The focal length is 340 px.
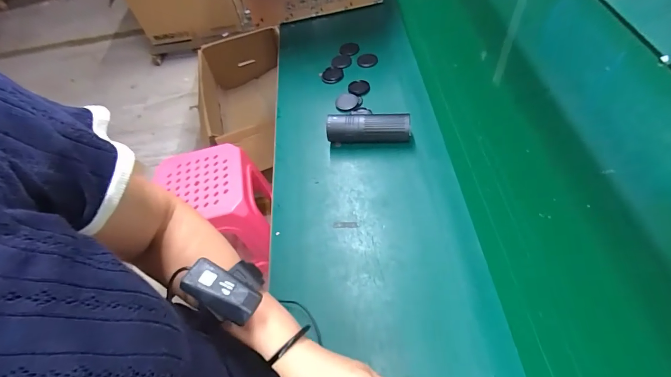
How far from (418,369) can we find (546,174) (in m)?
0.410

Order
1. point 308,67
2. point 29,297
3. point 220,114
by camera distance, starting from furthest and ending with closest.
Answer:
point 220,114 > point 308,67 > point 29,297

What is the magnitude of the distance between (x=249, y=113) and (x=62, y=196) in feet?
5.428

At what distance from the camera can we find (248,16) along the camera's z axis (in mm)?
2214

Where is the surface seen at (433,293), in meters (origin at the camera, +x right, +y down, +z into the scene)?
(0.151, 0.162, 0.518)

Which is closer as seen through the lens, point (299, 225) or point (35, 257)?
point (35, 257)

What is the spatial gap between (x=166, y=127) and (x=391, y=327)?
6.121 ft

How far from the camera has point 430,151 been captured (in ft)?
2.196

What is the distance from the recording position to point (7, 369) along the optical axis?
0.431 feet

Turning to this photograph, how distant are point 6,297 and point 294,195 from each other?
0.506 m

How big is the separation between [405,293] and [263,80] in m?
1.560

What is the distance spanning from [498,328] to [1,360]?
0.515 metres

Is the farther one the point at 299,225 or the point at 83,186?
the point at 299,225

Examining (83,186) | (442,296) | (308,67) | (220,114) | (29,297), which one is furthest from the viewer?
(220,114)

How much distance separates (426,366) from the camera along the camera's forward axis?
46.0 cm

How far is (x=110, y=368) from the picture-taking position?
151mm

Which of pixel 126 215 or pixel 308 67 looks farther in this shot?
pixel 308 67

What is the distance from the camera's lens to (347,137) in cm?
67.1

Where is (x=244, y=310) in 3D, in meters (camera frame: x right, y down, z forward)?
(-0.079, 0.107, 0.295)

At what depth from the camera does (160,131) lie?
6.354 ft

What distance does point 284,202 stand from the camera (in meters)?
0.635

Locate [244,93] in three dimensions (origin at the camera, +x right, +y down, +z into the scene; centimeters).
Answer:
(-49.1, -51.1, 180.7)

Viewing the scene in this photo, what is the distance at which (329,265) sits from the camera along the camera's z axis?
557mm
